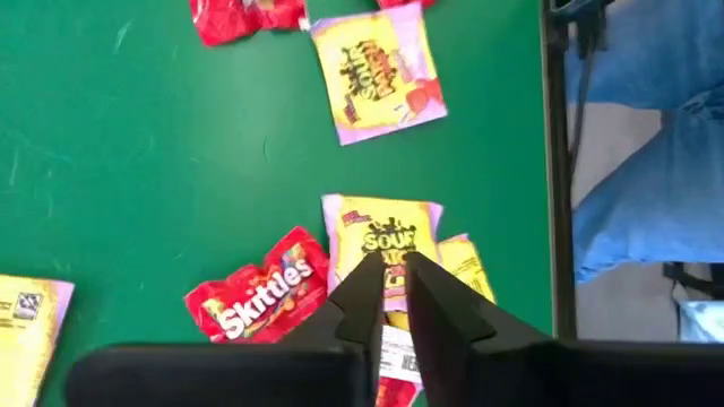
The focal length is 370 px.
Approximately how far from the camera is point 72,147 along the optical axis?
0.638 feet

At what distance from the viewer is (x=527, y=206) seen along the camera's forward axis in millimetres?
288

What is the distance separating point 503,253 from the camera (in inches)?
10.88

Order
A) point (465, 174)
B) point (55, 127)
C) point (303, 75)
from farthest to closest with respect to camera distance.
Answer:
1. point (465, 174)
2. point (303, 75)
3. point (55, 127)

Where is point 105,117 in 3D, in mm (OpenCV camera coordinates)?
(-143, -50, 201)

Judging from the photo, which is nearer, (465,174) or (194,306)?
(194,306)

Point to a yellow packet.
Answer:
[385, 244]

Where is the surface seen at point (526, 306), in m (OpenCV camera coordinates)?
(0.123, 0.076, 0.278)

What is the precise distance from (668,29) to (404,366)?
12.05 inches

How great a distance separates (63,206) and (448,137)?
24.0cm

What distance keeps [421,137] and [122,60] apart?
0.190 meters

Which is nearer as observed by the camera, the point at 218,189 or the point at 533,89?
the point at 218,189

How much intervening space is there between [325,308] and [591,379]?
1.80 inches

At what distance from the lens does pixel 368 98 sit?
0.246 meters

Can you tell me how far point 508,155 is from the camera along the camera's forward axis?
0.941ft

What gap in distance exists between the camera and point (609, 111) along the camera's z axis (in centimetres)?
31.0

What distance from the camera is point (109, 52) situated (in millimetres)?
205

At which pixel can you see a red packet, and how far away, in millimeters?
(260, 300), 199 millimeters

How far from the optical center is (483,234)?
272mm
